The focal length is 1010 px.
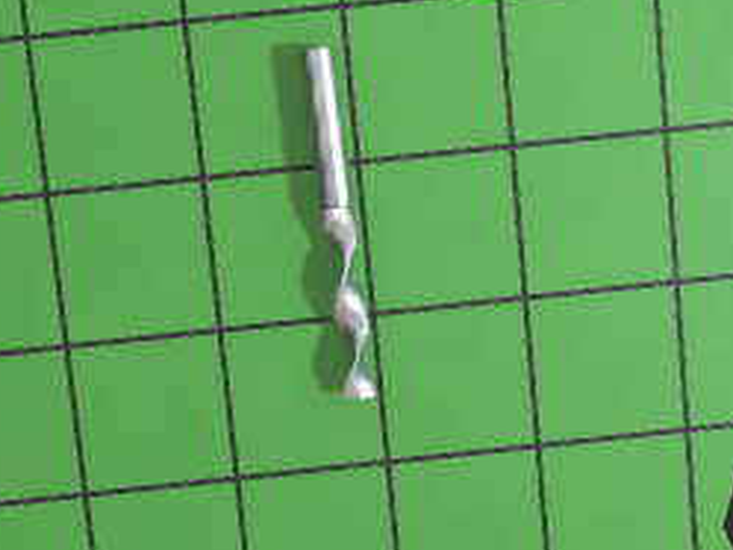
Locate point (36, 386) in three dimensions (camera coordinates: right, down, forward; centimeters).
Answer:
(-9.6, 3.2, 29.6)

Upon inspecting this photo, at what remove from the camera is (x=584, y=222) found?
29.7 cm

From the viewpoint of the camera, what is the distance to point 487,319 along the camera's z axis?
30.1 cm

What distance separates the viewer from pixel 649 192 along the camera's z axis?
0.296 metres

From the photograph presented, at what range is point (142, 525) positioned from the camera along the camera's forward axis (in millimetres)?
306

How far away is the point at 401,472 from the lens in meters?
0.308

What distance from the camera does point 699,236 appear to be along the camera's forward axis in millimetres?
300

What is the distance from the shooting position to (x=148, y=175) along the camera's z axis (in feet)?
0.940

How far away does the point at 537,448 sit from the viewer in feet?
1.013

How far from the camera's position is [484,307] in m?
0.300
